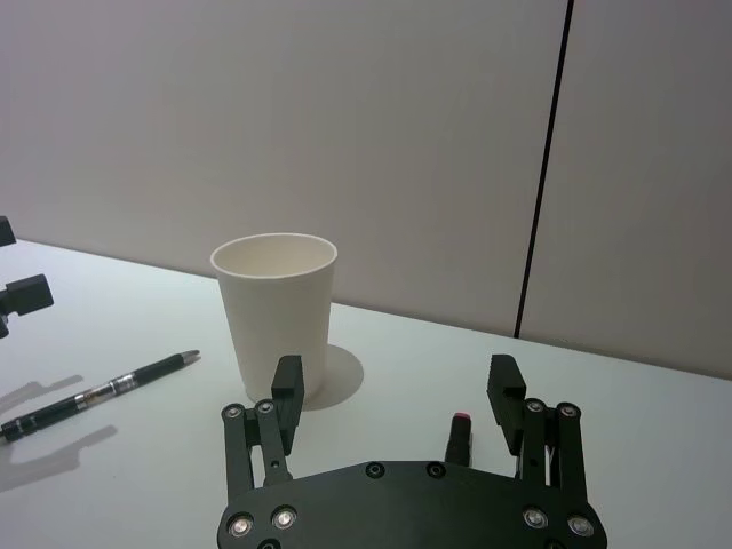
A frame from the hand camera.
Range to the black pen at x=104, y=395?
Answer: It's 0.339 metres away.
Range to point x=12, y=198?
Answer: It's 0.640 metres away.
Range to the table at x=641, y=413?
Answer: It's 0.336 metres away.
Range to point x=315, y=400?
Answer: It's 0.343 metres away.
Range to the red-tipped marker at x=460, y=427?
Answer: It's 0.298 metres away.
